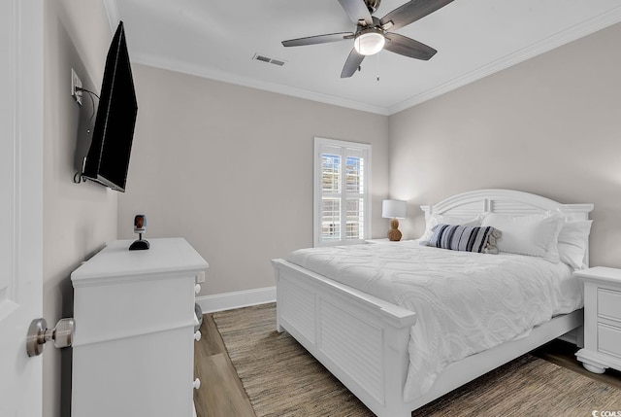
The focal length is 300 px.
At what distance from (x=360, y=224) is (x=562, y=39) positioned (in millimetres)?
3038

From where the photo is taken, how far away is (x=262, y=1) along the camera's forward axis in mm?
2311

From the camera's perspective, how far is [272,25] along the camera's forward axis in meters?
2.61

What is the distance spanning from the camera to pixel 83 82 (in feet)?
5.20

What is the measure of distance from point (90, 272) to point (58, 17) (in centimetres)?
104

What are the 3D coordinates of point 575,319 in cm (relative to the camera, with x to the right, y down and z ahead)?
(215, 90, 240)

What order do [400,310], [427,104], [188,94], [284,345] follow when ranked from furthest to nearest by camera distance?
1. [427,104]
2. [188,94]
3. [284,345]
4. [400,310]

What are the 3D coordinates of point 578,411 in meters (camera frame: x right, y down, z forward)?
(1.55, 1.17, 1.70)

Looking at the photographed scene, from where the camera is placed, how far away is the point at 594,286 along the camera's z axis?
218 cm

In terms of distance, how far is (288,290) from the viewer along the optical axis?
105 inches

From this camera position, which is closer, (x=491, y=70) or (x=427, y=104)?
(x=491, y=70)

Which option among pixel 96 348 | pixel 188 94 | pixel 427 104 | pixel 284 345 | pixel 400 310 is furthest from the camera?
pixel 427 104

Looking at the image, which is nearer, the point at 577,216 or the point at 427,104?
the point at 577,216

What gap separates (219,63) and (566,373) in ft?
13.5

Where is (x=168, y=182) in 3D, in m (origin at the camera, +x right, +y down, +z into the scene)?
(-1.56, -0.29, 3.24)

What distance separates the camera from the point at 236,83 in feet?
11.8

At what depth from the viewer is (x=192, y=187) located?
3.36 metres

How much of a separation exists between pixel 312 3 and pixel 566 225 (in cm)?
283

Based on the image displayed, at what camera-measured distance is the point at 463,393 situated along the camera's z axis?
187cm

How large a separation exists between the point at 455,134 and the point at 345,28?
2.03 m

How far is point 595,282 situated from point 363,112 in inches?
135

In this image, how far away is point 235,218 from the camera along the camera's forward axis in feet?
11.8
